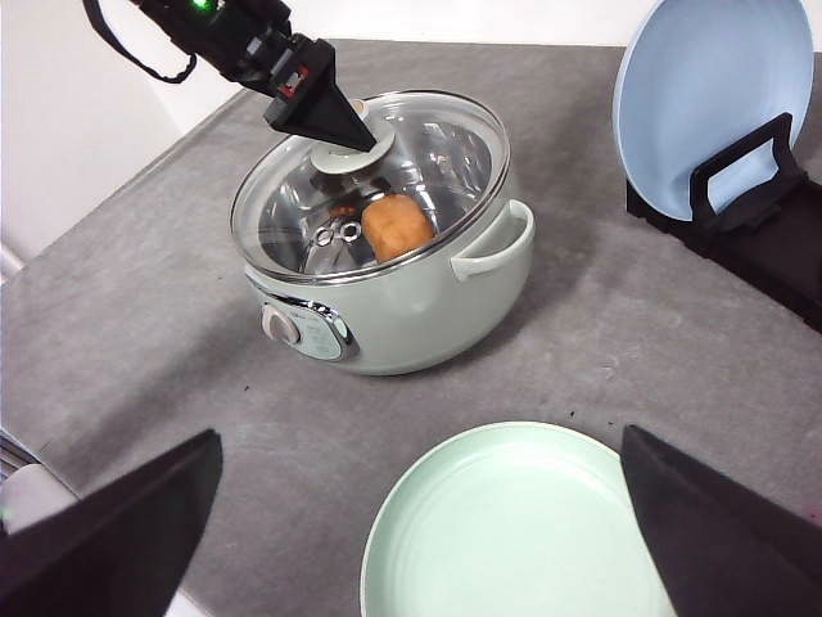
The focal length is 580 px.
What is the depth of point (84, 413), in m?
0.586
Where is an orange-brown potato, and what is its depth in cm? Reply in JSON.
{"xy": [394, 224], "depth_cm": 49.2}
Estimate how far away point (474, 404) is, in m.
0.472
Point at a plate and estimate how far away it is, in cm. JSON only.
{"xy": [509, 521], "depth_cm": 39.5}
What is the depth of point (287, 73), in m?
0.409
